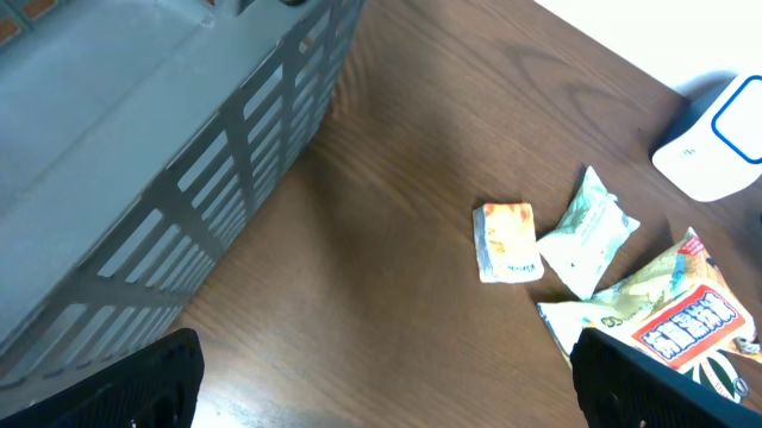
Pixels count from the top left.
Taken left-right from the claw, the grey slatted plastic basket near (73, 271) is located 6.4 cm left.
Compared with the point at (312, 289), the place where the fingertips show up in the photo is lower.
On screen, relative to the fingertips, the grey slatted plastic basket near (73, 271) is higher.
